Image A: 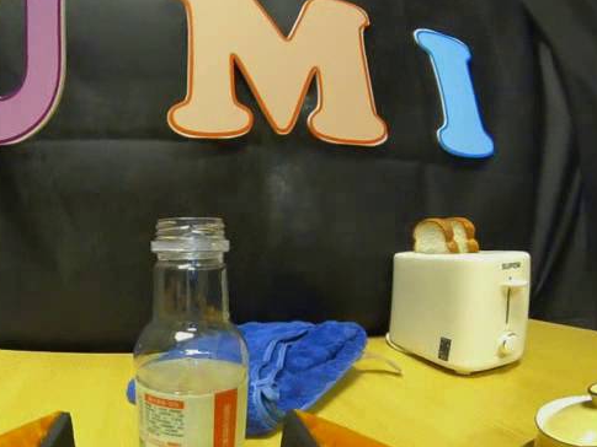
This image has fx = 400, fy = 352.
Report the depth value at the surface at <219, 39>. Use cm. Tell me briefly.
Somewhere near 51.0 centimeters.
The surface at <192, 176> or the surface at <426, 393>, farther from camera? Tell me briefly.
The surface at <192, 176> is further away.
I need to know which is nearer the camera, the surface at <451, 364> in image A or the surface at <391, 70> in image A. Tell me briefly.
The surface at <451, 364> in image A is closer.
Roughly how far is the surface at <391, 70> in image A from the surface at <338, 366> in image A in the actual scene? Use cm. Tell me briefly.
53.2 centimeters or so.
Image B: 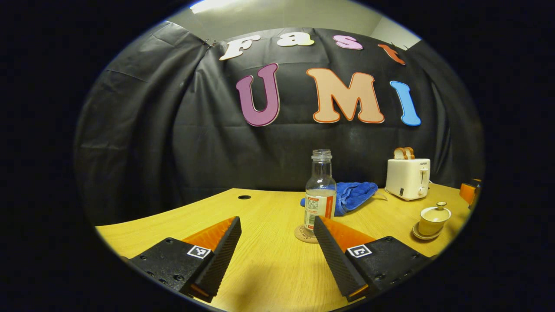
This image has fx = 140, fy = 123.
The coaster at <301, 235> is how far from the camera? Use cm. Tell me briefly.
That's 24.5 centimeters.
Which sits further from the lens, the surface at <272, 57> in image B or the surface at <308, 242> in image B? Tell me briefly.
The surface at <272, 57> in image B sits farther back.
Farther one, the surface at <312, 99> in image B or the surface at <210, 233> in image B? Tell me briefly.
I think the surface at <312, 99> in image B.
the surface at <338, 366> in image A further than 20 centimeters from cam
yes
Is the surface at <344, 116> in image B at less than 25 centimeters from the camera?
no
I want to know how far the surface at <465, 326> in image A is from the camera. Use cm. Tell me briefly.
Approximately 41.3 centimeters.
